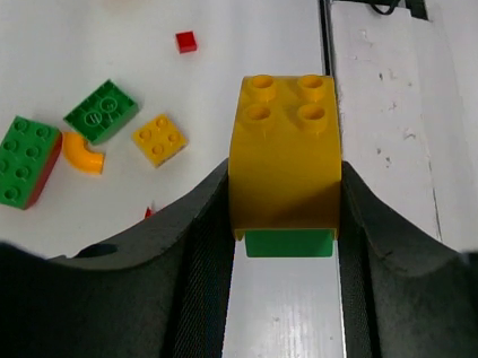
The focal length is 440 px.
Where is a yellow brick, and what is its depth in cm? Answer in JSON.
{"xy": [286, 162], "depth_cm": 12.3}
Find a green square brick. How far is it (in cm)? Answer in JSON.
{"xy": [22, 156], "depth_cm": 32.1}
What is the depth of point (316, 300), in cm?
36.7
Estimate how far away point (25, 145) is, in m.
0.32
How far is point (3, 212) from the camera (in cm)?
33.0
